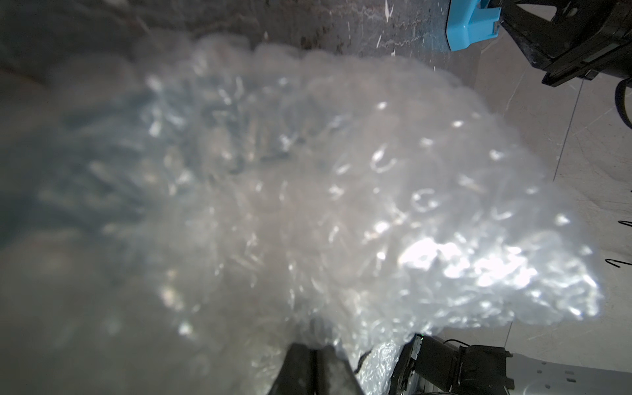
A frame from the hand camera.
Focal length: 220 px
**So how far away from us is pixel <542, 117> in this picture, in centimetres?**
53 cm.

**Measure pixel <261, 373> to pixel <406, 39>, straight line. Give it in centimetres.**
19 cm.

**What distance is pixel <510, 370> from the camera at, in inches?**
12 in.

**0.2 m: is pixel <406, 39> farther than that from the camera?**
Nope.

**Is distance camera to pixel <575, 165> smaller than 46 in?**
Yep.

